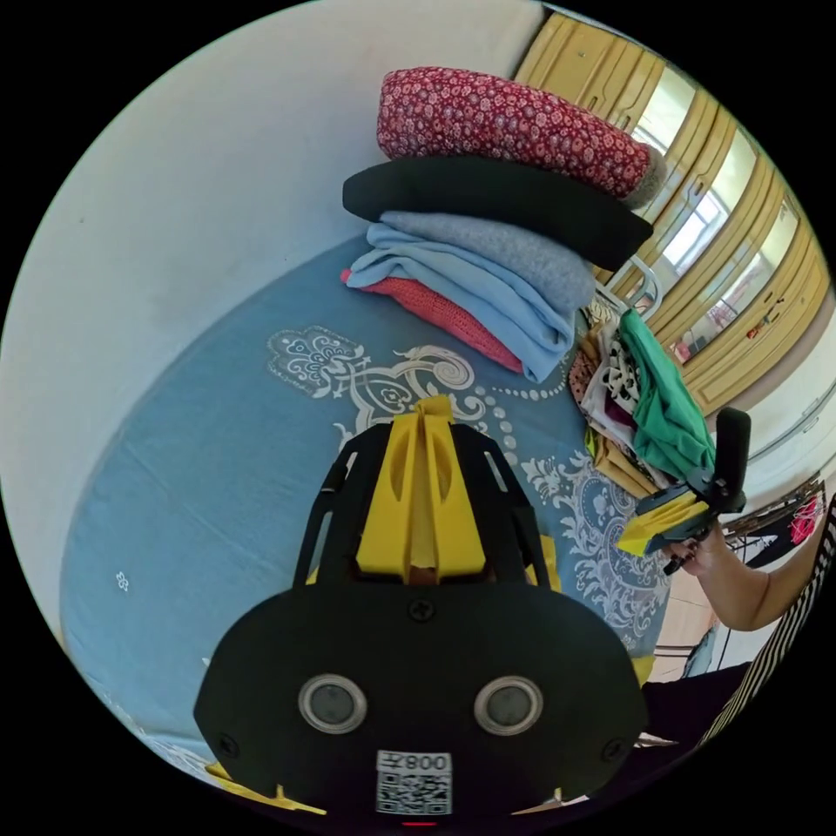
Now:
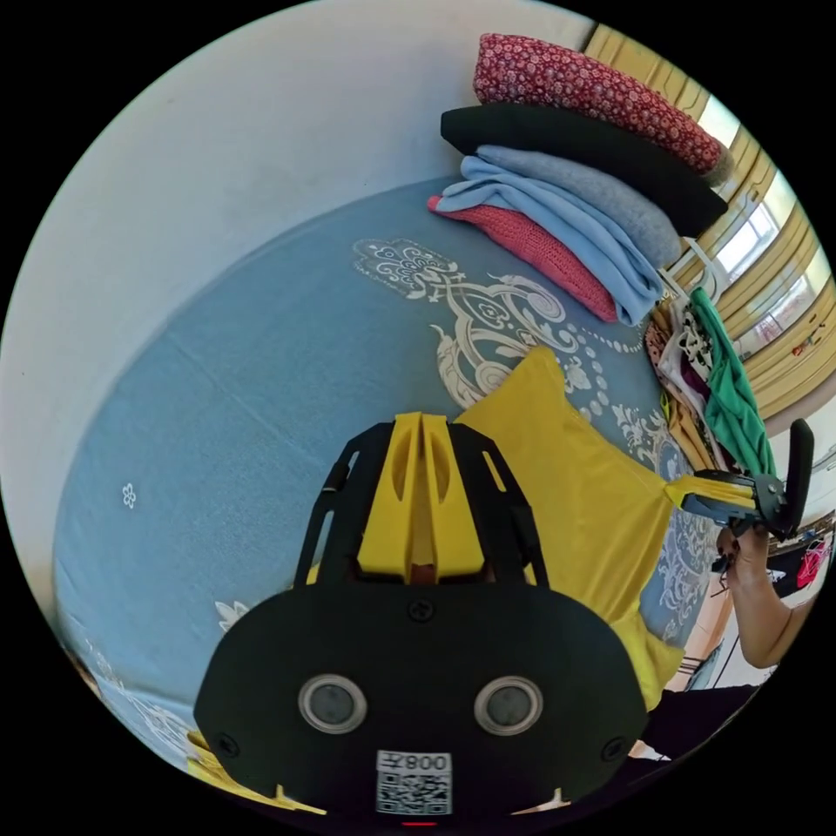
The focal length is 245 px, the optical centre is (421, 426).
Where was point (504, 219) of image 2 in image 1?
[409, 289]
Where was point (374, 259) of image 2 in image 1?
[285, 357]
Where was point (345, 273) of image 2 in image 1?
[260, 377]
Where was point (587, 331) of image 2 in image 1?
[498, 389]
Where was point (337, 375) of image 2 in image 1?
[259, 483]
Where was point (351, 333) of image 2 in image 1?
[267, 442]
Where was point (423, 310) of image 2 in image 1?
[328, 408]
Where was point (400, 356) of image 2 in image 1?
[307, 460]
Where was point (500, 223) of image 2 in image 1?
[406, 293]
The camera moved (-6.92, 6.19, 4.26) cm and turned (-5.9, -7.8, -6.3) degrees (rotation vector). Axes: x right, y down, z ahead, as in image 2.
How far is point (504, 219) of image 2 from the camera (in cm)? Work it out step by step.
Match in image 1: (409, 289)
Lens distortion: too large to triangulate
Estimated depth ≈ 26.4 cm
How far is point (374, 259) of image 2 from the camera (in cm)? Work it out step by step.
Match in image 1: (285, 357)
Lens distortion: too large to triangulate
Estimated depth ≈ 25.2 cm
